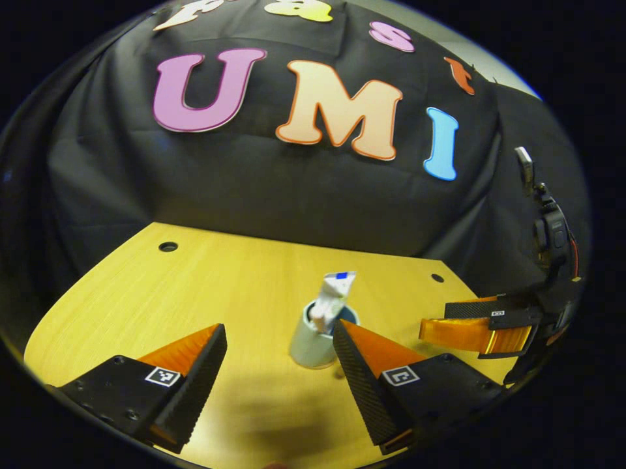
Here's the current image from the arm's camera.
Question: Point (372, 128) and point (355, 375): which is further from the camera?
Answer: point (372, 128)

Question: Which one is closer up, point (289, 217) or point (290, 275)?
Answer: point (290, 275)

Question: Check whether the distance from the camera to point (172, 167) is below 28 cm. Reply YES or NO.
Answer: NO

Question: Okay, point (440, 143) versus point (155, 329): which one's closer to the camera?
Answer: point (155, 329)

